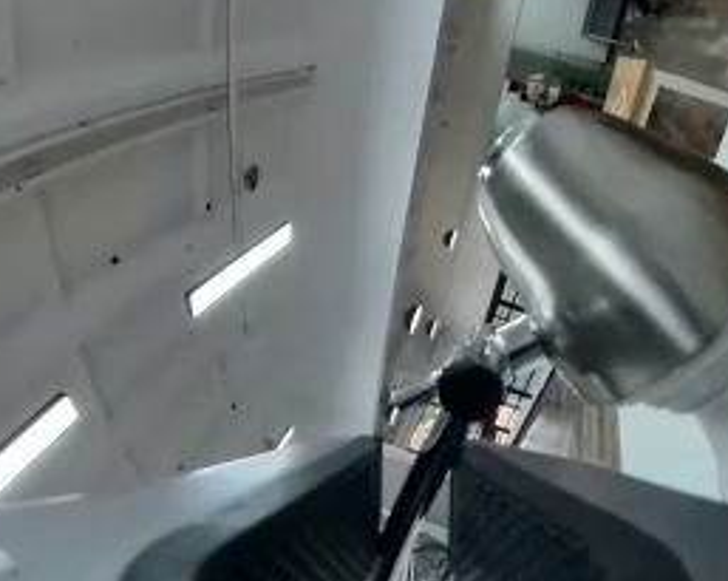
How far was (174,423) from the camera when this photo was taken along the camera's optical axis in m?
4.56

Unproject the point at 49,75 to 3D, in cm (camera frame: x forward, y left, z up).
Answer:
(188.2, 173.5, 108.6)

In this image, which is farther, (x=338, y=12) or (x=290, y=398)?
(x=290, y=398)

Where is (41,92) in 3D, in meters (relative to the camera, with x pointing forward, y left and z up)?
(1.873, 1.757, 0.984)

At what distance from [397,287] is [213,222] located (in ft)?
7.14

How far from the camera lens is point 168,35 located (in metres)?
2.43

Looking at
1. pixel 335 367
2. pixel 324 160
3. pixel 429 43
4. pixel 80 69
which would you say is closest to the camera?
pixel 80 69

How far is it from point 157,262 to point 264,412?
381.1 centimetres

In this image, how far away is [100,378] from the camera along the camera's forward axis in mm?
3333

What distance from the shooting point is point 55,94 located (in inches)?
76.79

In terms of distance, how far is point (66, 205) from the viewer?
8.046 feet

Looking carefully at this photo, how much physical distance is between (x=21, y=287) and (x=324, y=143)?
3.02 m

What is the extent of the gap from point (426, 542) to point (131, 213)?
2.97 meters

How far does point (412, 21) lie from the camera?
129.38 inches

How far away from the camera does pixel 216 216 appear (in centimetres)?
391.3

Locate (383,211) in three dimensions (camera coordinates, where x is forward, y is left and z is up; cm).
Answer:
(442.5, -20.1, 83.2)

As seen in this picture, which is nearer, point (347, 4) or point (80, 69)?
point (80, 69)

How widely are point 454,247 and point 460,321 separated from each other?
109.0 centimetres

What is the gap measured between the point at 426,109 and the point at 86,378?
3.71 metres

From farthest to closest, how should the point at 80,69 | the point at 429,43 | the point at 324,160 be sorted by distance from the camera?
the point at 324,160 > the point at 429,43 > the point at 80,69

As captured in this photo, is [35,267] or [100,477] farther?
[100,477]

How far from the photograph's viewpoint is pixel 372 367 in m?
5.81

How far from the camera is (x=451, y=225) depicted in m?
4.93
